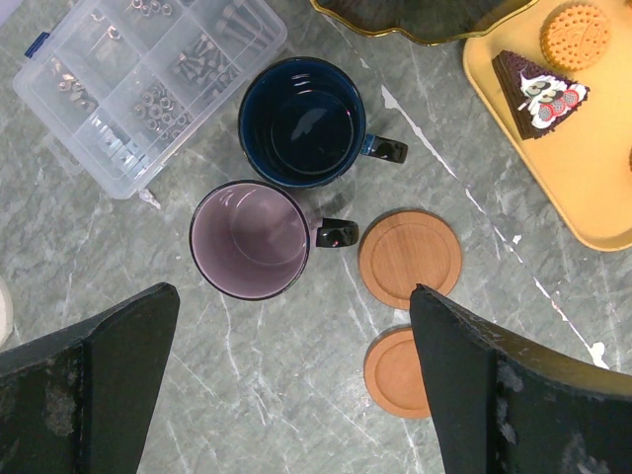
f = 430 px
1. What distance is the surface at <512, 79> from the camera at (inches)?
12.8 inches from the camera.
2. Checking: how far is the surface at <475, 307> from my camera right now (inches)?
It's roughly 15.2 inches from the lens.
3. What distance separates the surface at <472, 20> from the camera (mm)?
About 321 millimeters from the camera.
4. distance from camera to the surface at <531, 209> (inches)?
Roughly 14.5 inches.
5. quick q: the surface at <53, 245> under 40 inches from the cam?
yes
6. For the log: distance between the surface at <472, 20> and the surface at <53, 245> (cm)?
~42.7 centimeters
